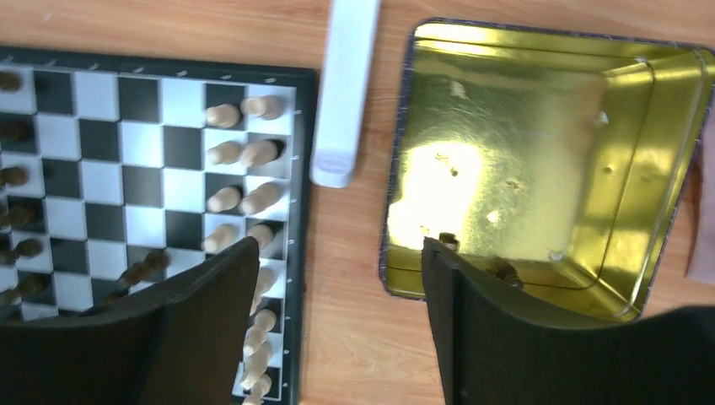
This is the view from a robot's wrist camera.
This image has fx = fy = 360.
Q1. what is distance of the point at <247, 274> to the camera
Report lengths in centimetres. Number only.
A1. 11.6

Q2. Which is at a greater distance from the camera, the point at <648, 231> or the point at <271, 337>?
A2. point at <271, 337>

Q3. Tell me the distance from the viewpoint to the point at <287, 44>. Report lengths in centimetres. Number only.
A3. 25.8

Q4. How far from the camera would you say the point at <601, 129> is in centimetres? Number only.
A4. 25.3

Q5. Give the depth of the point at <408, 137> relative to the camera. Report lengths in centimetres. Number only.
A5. 26.3

